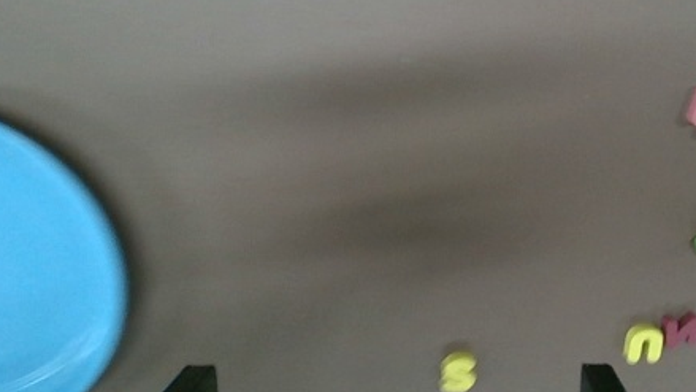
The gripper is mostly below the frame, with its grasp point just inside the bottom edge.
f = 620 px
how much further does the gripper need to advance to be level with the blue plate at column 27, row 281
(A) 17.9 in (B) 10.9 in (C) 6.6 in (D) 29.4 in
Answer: C
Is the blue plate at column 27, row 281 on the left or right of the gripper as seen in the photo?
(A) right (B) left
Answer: B
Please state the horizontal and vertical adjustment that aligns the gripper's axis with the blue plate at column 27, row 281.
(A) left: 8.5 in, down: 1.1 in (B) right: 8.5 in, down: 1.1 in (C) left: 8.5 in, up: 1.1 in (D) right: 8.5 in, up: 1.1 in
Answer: A
